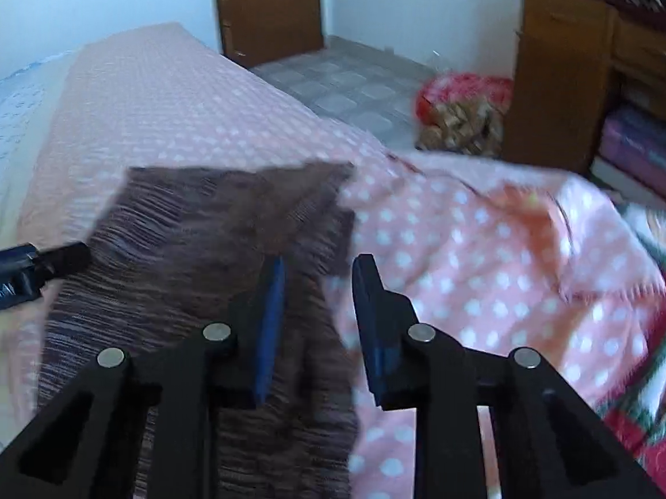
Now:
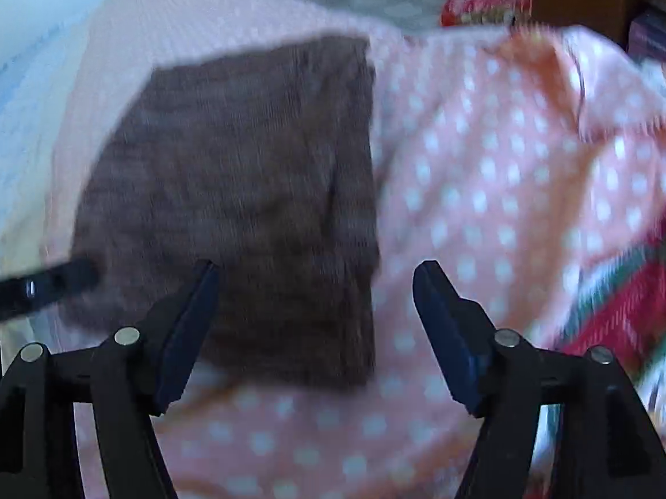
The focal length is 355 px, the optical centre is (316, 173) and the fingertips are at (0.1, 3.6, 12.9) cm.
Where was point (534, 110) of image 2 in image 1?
[518, 270]
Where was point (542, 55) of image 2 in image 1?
[534, 212]
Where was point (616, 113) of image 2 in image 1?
[599, 278]
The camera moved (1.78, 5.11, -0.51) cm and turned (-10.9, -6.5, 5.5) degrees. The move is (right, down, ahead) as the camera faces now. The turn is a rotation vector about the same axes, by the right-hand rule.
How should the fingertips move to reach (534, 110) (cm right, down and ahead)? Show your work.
Match in image 1: (518, 270)
Lens distortion: too large to triangulate
Depth by eye ~ 19.2 cm
Right of the camera ~ 13.8 cm
Down from the camera ~ -4.0 cm
Offset = (right, down, depth) - fingertips = (13.8, -4.0, 19.2) - (0.1, 3.6, 12.9) = (13.7, -7.6, 6.3) cm
Between the fingers? no
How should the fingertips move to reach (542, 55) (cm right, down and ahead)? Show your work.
Match in image 1: (534, 212)
Lens distortion: too large to triangulate
Depth by eye ~ 18.8 cm
Right of the camera ~ 14.7 cm
Down from the camera ~ -7.7 cm
Offset = (right, down, depth) - fingertips = (14.7, -7.7, 18.8) - (0.1, 3.6, 12.9) = (14.6, -11.3, 5.9) cm
Between the fingers? no
